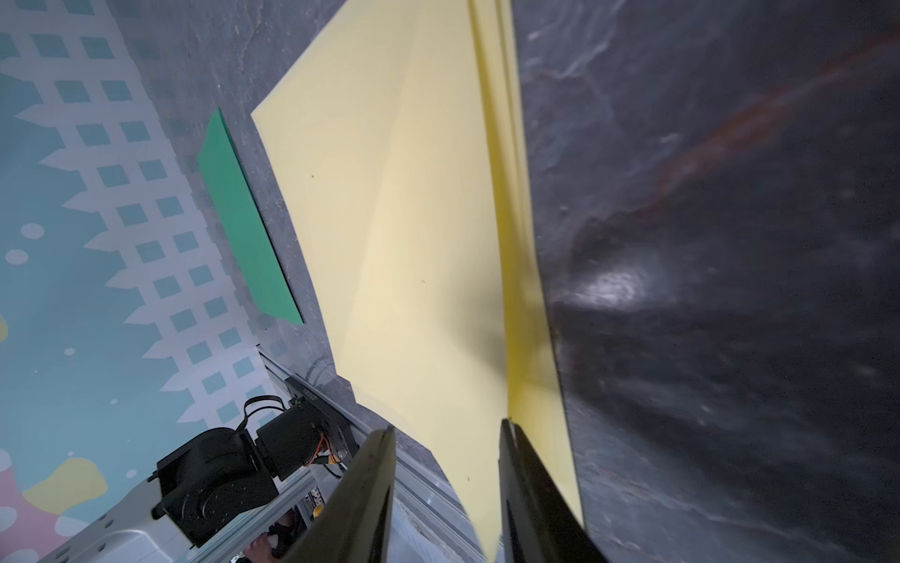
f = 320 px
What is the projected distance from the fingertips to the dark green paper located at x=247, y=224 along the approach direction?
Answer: about 24.5 centimetres
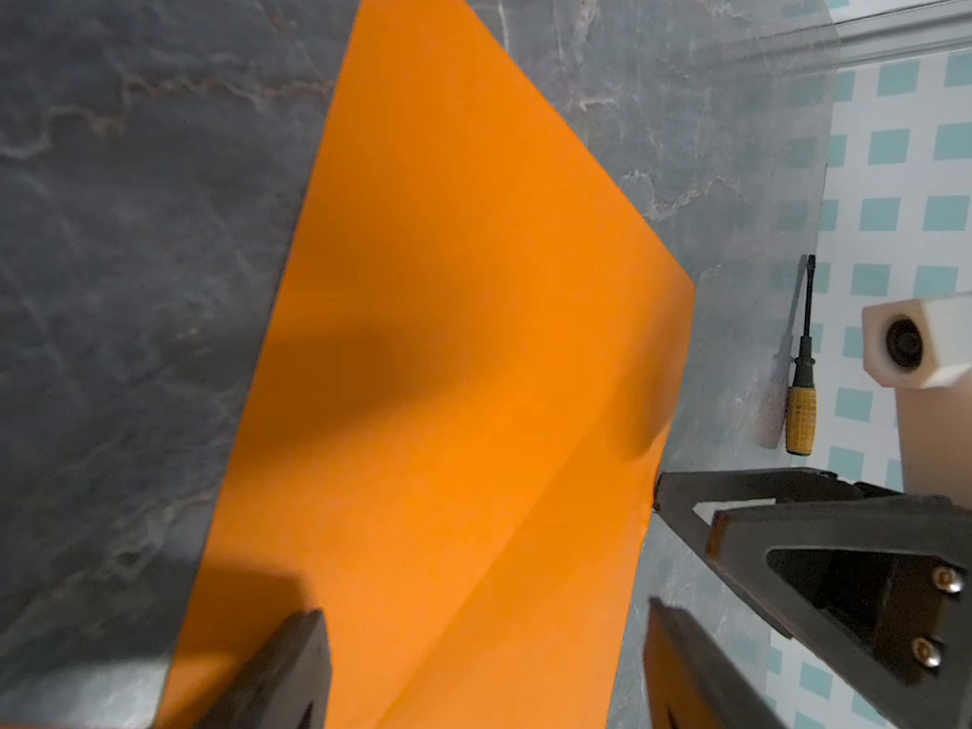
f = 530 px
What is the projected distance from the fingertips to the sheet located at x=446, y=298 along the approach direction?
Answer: about 4.5 centimetres
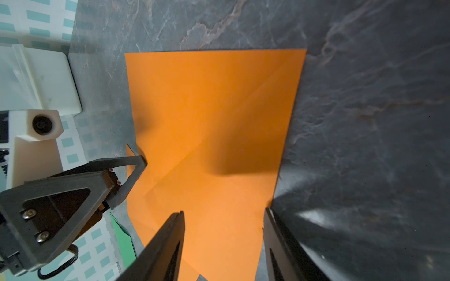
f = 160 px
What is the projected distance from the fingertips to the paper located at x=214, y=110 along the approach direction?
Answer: about 4.1 centimetres
